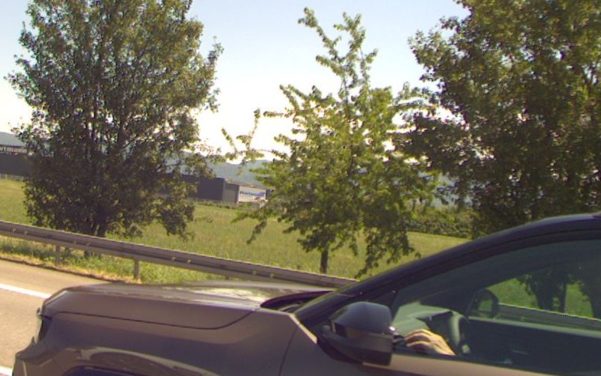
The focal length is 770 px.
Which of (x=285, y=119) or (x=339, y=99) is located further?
(x=339, y=99)

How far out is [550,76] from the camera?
2041cm

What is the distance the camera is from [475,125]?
1687 cm

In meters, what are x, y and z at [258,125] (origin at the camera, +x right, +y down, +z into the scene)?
(-1.15, -1.62, 20.82)

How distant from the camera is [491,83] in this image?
16.8 meters

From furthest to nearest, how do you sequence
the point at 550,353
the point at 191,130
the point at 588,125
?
1. the point at 191,130
2. the point at 588,125
3. the point at 550,353

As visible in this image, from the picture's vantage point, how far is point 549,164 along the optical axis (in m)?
16.4

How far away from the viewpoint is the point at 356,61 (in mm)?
19254

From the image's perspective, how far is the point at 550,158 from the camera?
16051 millimetres

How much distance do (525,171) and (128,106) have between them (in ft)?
30.3

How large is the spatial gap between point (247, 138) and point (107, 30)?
4648 mm

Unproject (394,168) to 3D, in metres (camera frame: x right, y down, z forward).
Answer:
(2.06, -0.43, 18.17)

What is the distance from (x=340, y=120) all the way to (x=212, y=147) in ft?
12.9

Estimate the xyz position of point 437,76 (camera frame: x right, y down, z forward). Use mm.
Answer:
(2927, -2367, 17789)

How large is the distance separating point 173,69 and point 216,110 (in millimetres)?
1618

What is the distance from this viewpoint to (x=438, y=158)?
55.8 feet

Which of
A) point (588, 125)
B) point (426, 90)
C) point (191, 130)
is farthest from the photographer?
point (191, 130)

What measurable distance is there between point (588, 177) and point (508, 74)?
8.40 feet

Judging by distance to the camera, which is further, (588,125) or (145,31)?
(145,31)

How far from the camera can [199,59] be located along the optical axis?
67.2ft

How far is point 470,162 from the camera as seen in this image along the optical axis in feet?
55.4

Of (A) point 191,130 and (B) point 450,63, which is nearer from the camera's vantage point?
(B) point 450,63

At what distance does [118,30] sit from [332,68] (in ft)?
17.6
